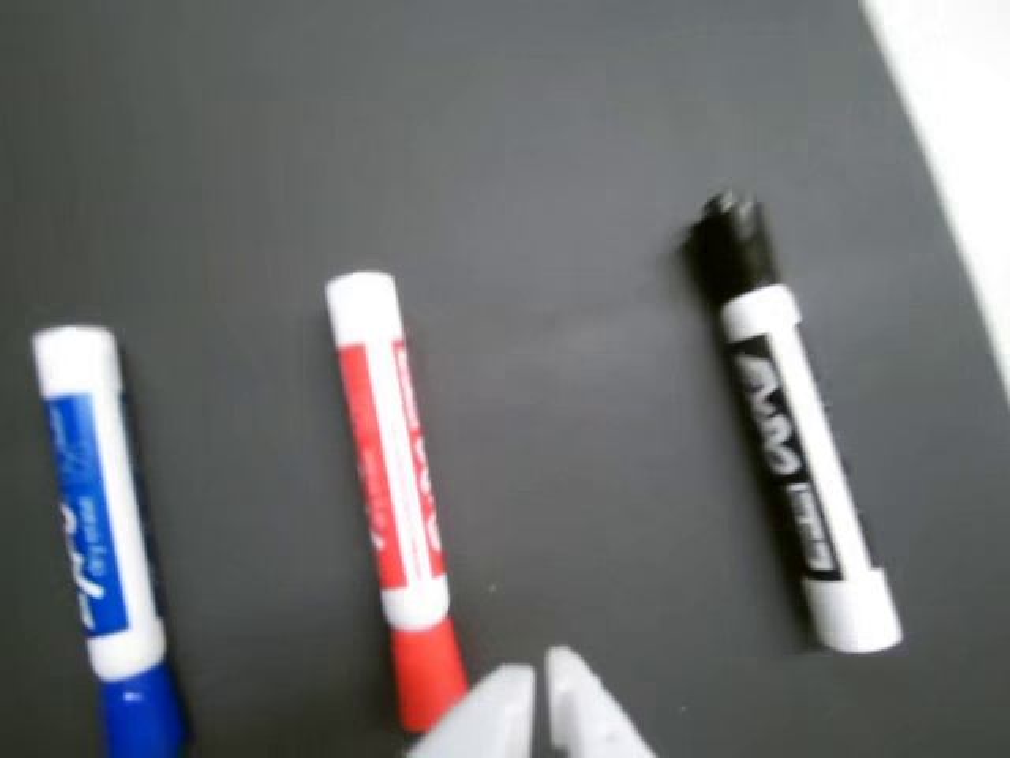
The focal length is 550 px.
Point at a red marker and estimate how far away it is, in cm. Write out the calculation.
Pixel: (363, 303)
Opposite edges: (366, 505), (431, 493)
Apparent span = √((431 − 366)² + (505 − 493)²) = 66 px
Real span ≈ 1.6 cm
Distance = focal length × real span / apparent span = 550 × 1.6 / 66 = 13.3 cm
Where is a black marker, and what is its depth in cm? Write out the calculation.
Pixel: (846, 591)
Opposite edges: (721, 195), (866, 651)
Apparent span = √((866 − 721)² + (651 − 195)²) = 478 px
Real span ≈ 11.2 cm
Distance = focal length × real span / apparent span = 550 × 11.2 / 478 = 12.9 cm
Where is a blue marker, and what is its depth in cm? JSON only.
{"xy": [74, 356], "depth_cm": 14.2}
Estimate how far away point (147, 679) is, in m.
0.14
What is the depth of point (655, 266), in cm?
15.0
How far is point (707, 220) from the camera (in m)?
0.14
